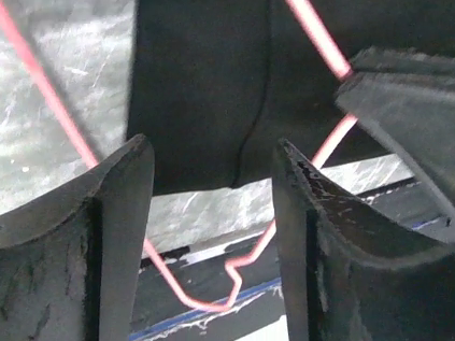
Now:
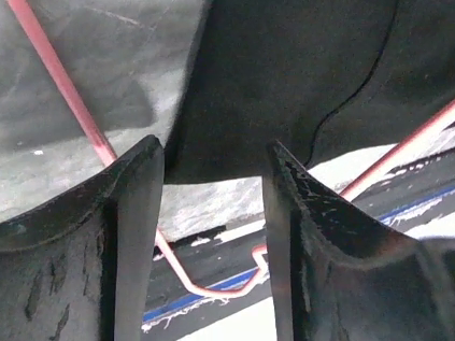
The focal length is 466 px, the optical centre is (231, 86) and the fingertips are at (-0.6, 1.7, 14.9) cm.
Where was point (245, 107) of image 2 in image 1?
[177, 133]
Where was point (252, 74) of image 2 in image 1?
[174, 108]
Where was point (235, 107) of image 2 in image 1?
[169, 133]
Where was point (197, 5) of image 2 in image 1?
[125, 60]
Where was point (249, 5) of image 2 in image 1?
[161, 58]
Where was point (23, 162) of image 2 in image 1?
[14, 177]
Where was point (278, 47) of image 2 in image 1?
[189, 90]
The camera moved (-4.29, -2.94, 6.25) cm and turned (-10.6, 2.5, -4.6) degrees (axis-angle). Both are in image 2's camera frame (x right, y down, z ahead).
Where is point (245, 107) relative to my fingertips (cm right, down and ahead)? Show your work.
Same point in image 1: (177, 133)
Lens distortion: small
With the camera's turn undone = (177, 133) rotated by (10.6, -2.5, 4.6) degrees = (156, 41)
Parallax in x = 156 - 245 = -89 px
Pixels from centre = 156 - 231 = -75 px
Depth = (focal length * move right - pixels from centre * move ahead) / parallax = (466 * (-4.29) - (-75) * 6.25) / (-89) = (-1999.14 - (-468.75)) / (-89) = -1530.39 / (-89) = 17.2 cm
Right of the camera = (x - centre x) * depth / focal length = (245 - 231) * 17.2 / 466 = 0.5 cm
Down from the camera = (y - centre y) * depth / focal length = (107 - 86) * 17.2 / 466 = 0.8 cm
Offset = (right, down, depth) - fingertips = (0.5, 0.8, 17.2) - (-0.6, 1.7, 14.9) = (1.1, -0.9, 2.3) cm
Between the fingers? no
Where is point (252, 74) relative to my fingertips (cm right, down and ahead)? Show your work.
Same point in image 1: (174, 108)
Lens distortion: small
With the camera's turn undone = (174, 108) rotated by (10.6, -2.5, 4.6) degrees = (154, 16)
Parallax in x = 154 - 252 = -98 px
Pixels from centre = 154 - 231 = -77 px
Depth = (focal length * move right - pixels from centre * move ahead) / parallax = (466 * (-4.29) - (-77) * 6.25) / (-98) = (-1999.14 - (-481.25)) / (-98) = -1517.89 / (-98) = 15.5 cm
Right of the camera = (x - centre x) * depth / focal length = (252 - 231) * 15.5 / 466 = 0.7 cm
Down from the camera = (y - centre y) * depth / focal length = (74 - 86) * 15.5 / 466 = -0.4 cm
Offset = (right, down, depth) - fingertips = (0.7, -0.4, 15.5) - (-0.6, 1.7, 14.9) = (1.3, -2.1, 0.6) cm
Between the fingers? no
